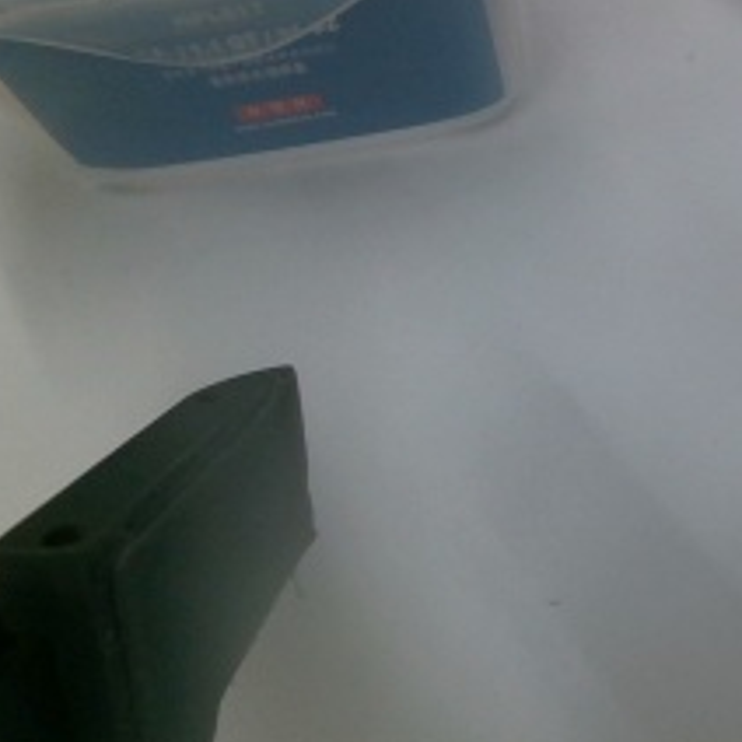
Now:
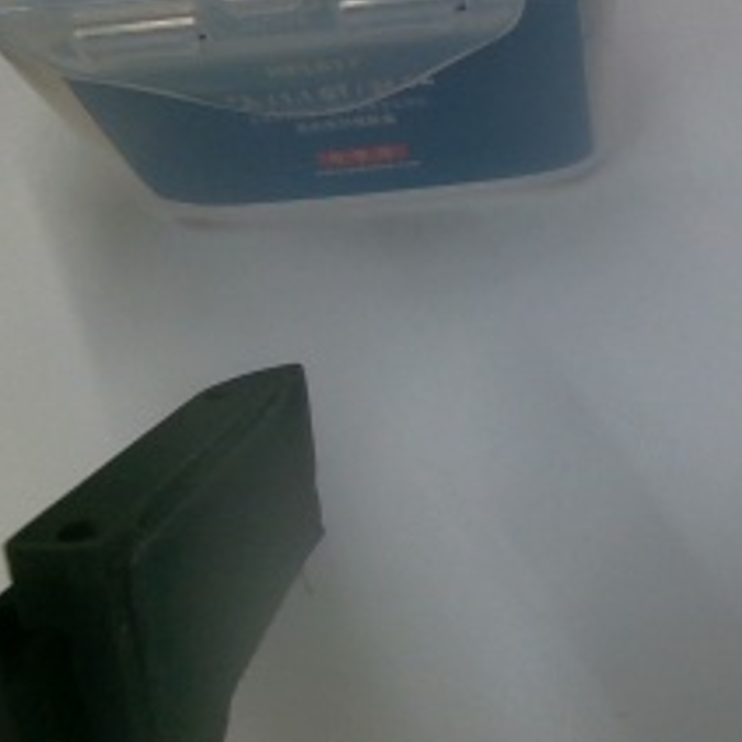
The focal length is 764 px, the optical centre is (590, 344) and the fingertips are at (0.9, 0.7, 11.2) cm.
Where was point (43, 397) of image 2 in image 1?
out of view
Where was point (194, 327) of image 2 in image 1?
[137, 307]
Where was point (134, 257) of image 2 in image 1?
[62, 231]
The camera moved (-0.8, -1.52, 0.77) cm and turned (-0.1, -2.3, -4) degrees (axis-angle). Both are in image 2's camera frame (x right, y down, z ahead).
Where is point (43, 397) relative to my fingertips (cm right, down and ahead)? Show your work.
Match in image 1: out of view, so can't triangulate
Estimated depth ~ 15.7 cm
Right of the camera ~ -11.4 cm
Down from the camera ~ 1.1 cm
Offset = (right, down, depth) - fingertips = (-11.4, 1.1, 15.7) - (0.9, 0.7, 11.2) = (-12.3, 0.4, 4.5) cm
Between the fingers? no
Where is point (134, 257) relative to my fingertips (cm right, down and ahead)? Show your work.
Match in image 1: (62, 231)
Lens distortion: small
With the camera's turn undone = (62, 231) rotated by (0.1, 2.3, 4) degrees = (115, 198)
Disparity in y = 198 - 257 = -59 px
Pixels from centre = 198 - 344 = -146 px
Depth = (focal length * move down - pixels from centre * move ahead) / disparity = (764 * (-1.52) - (-146) * 0.77) / (-59) = (-1161.28 - (-112.42)) / (-59) = -1048.86 / (-59) = 17.8 cm
Right of the camera = (x - centre x) * depth / focal length = (134 - 590) * 17.8 / 764 = -10.6 cm
Down from the camera = (y - centre y) * depth / focal length = (257 - 344) * 17.8 / 764 = -2.0 cm
Offset = (right, down, depth) - fingertips = (-10.6, -2.0, 17.8) - (0.9, 0.7, 11.2) = (-11.5, -2.7, 6.6) cm
Between the fingers? no
